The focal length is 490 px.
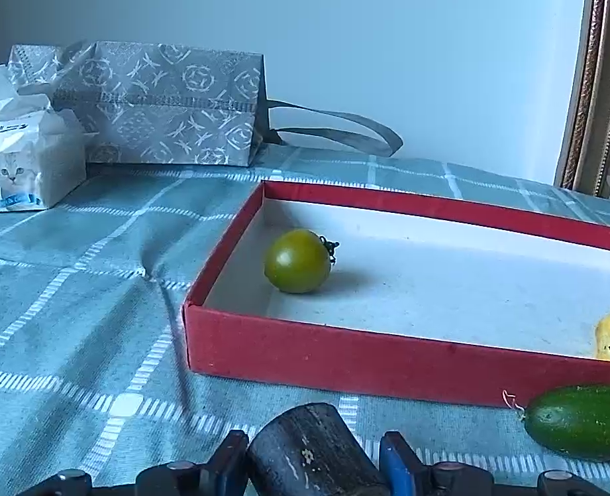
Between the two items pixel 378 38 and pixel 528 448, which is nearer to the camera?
pixel 528 448

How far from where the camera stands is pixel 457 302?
0.283 m

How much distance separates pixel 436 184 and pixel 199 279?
0.362m

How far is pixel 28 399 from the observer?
0.595ft

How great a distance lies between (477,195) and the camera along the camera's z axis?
0.503m

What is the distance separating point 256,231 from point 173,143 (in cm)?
20.4

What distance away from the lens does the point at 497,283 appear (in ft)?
1.019

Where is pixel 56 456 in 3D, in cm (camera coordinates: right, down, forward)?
(-9.5, 7.5, 15.8)

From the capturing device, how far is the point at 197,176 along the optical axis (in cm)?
47.5

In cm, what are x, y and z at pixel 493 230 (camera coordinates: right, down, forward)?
(14.4, -1.7, 36.3)

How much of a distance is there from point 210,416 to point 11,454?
83 mm

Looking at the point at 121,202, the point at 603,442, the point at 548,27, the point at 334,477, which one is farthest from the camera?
the point at 548,27

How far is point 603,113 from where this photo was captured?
616mm

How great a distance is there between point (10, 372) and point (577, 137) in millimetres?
721

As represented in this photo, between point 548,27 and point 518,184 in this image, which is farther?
point 548,27

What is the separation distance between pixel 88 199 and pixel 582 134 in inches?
25.26

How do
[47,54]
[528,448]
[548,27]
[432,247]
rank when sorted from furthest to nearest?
[548,27] → [47,54] → [432,247] → [528,448]

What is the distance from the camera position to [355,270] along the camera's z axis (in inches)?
12.15

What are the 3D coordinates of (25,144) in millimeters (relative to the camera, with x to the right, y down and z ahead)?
(-227, -93, 356)

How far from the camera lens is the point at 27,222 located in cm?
35.5

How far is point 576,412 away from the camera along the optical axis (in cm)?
16.7

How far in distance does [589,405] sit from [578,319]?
4.95 inches
